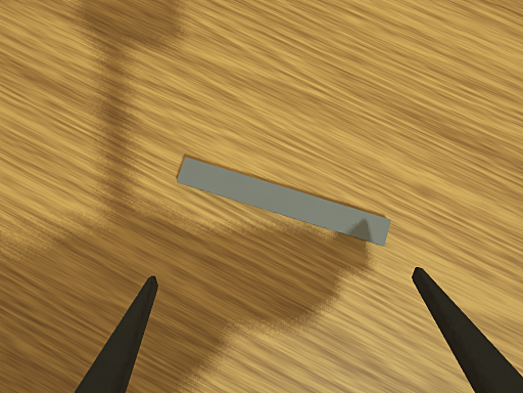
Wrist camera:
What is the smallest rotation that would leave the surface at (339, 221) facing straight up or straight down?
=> 0 deg.
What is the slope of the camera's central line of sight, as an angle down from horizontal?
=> 82 deg.
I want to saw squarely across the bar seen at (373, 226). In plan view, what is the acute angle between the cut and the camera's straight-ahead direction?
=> 17 deg.
